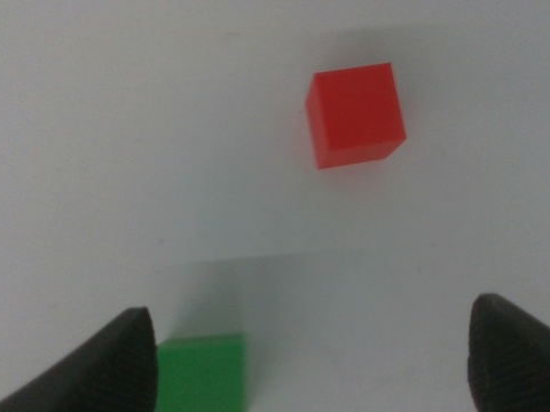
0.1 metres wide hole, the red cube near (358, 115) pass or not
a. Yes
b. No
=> a. Yes
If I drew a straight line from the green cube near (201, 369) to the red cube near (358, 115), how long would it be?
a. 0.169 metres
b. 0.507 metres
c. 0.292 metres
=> a. 0.169 metres
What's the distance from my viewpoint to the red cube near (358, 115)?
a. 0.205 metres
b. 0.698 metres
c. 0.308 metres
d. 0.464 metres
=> c. 0.308 metres
